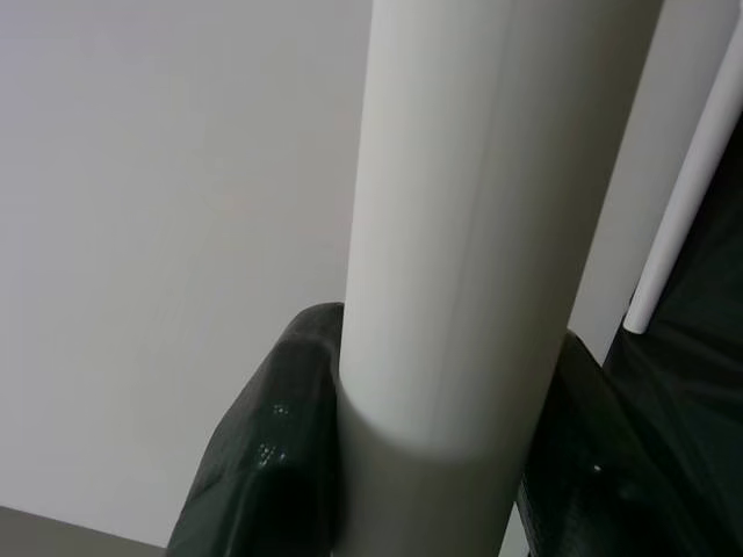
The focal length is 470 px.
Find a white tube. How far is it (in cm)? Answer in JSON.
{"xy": [499, 99], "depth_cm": 5.4}
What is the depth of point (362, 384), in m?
0.06
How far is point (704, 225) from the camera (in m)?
0.50
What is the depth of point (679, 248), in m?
0.48
